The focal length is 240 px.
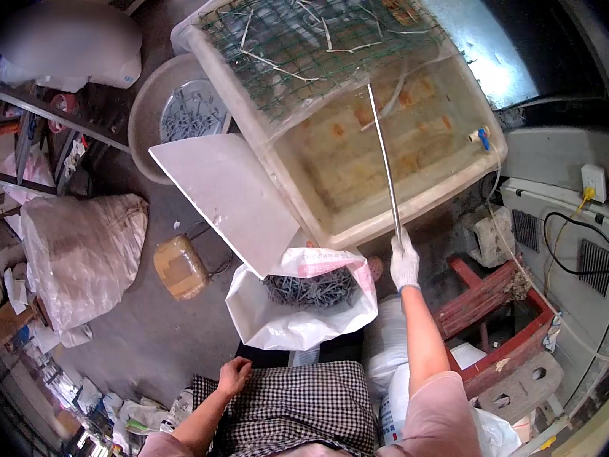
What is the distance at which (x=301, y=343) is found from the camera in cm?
59.2

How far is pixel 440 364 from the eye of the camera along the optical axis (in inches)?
13.09

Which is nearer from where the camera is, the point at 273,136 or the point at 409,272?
the point at 409,272

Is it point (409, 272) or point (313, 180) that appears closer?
point (409, 272)

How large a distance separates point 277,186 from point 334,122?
0.334 metres

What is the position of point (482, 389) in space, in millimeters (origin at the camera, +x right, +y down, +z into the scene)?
(699, 633, 549)

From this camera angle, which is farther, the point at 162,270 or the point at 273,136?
the point at 162,270

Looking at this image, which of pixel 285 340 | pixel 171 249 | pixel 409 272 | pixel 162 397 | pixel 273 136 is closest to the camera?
pixel 409 272

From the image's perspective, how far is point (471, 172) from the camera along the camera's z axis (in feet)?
1.966

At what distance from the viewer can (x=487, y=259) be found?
2.437 feet

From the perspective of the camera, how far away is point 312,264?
58.3 centimetres

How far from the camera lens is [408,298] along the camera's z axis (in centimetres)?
44.1

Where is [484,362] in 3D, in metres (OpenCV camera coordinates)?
(0.610, 0.452, 0.520)

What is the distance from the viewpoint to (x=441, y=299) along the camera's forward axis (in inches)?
38.06

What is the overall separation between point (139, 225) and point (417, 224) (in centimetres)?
136.7

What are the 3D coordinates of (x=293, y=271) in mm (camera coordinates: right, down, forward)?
(-27, 104, 570)

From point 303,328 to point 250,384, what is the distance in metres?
0.225

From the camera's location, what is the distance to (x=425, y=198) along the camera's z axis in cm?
67.6

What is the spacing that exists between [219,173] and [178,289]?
21.35 inches

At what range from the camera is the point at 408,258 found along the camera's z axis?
0.486 metres

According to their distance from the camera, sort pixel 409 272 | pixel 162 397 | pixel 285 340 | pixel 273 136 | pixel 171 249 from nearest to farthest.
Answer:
pixel 409 272, pixel 285 340, pixel 273 136, pixel 171 249, pixel 162 397

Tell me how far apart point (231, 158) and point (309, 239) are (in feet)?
1.146

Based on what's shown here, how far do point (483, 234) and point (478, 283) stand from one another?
196 millimetres
